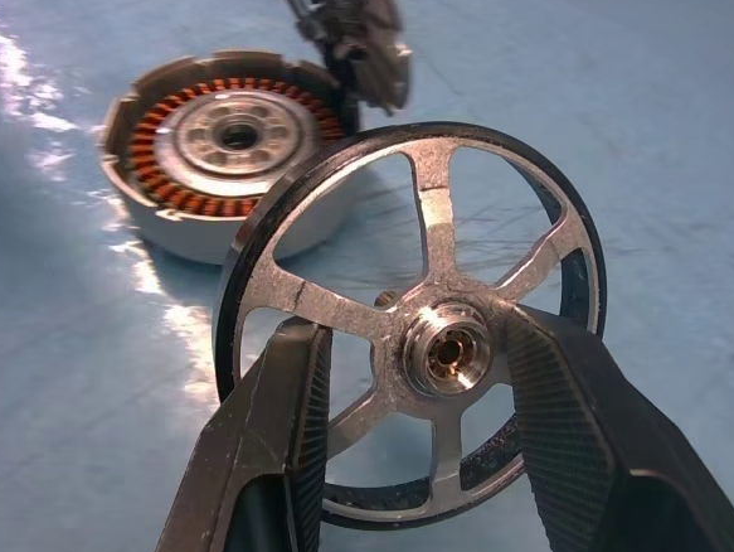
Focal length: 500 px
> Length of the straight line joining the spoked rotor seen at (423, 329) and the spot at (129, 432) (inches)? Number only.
4.8
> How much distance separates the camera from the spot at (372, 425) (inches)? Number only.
3.8
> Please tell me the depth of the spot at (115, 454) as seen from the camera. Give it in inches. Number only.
6.3
